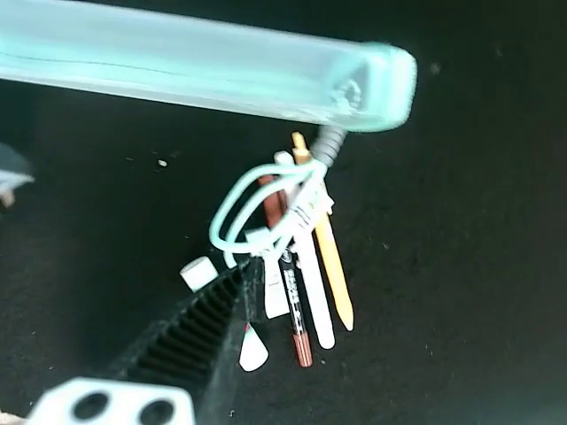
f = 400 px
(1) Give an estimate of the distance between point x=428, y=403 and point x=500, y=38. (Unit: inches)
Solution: 11.6 in
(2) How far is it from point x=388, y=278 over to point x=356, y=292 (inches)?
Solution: 1.1 in
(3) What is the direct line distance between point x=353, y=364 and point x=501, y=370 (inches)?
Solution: 5.3 in
